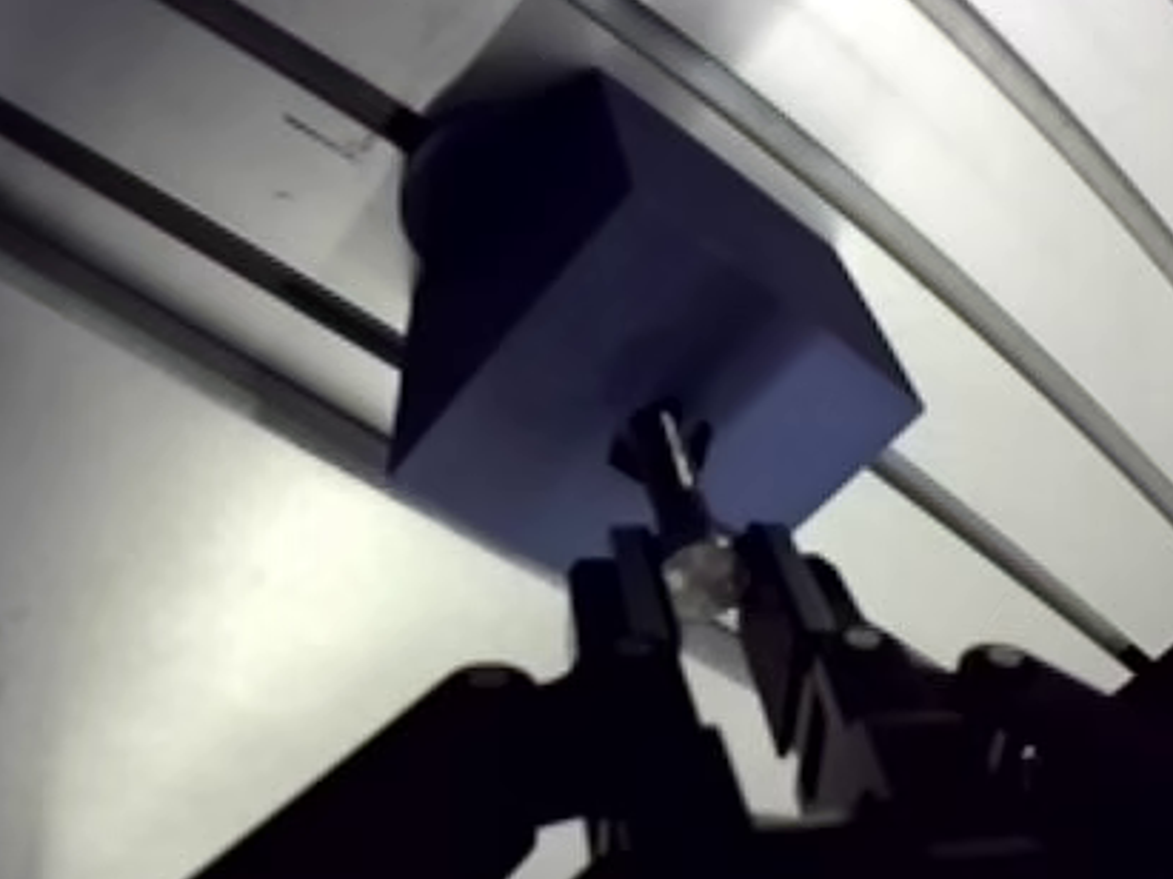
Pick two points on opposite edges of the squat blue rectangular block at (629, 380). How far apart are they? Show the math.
True span ≈ 11.0 cm
Opposite edges: (400, 201), (804, 518)
Span in pixels = √((804 - 400)² + (518 - 201)²) = 514 px
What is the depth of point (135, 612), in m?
0.313
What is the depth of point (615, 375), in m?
0.195
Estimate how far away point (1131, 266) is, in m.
0.255
